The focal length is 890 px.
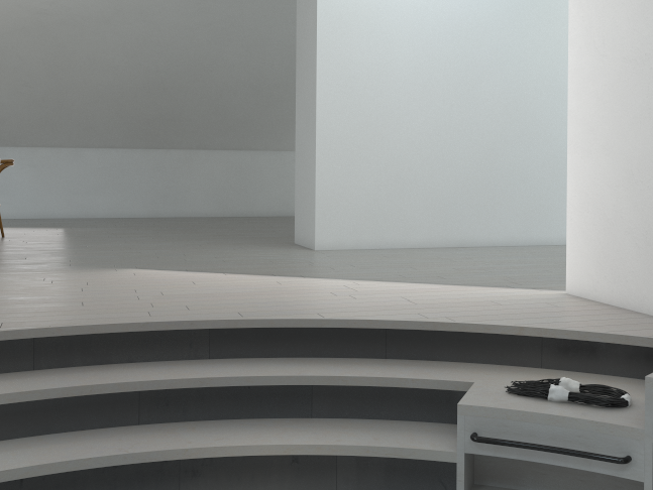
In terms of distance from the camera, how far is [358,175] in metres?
7.41

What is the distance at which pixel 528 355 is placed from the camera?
383cm

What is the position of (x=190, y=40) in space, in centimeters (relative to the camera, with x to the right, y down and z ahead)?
(-158, -237, 1031)

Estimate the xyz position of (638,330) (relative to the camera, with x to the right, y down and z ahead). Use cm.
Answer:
(131, 36, 374)

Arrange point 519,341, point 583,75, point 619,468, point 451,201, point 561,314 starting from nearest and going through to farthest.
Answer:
point 619,468 < point 519,341 < point 561,314 < point 583,75 < point 451,201

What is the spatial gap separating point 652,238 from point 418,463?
5.35 feet

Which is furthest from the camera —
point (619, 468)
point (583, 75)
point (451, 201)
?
point (451, 201)

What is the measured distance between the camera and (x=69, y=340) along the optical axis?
386 cm

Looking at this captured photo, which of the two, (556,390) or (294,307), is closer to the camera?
(556,390)

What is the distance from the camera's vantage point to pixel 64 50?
10.2 m

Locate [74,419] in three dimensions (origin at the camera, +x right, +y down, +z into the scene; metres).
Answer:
(-0.96, 0.66, 3.55)

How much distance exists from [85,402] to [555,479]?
1.80 metres

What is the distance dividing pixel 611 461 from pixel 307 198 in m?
4.88

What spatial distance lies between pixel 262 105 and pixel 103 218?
2536mm

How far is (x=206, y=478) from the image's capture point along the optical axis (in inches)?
132

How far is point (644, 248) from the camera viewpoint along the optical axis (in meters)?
4.15

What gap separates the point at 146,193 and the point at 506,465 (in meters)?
9.23

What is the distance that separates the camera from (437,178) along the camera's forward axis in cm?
761

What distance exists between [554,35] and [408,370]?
4977 mm

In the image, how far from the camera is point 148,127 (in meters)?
11.5

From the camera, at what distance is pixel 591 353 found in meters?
3.71

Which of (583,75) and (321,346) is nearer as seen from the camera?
(321,346)

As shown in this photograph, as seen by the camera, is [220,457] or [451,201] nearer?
[220,457]
